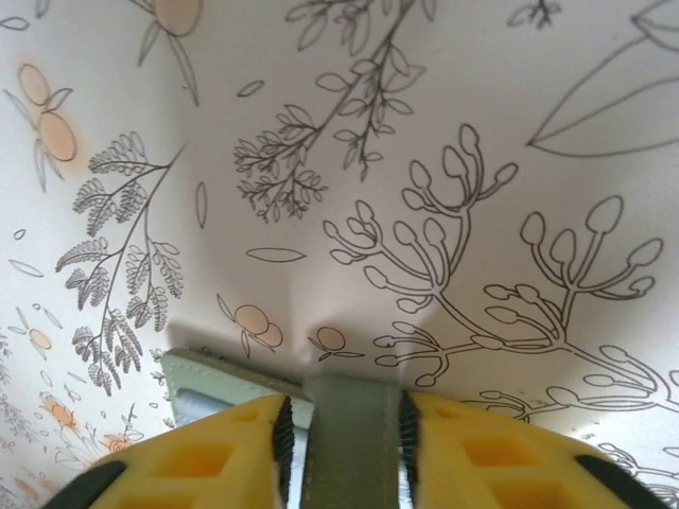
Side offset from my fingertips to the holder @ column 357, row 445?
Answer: 2 mm to the right.
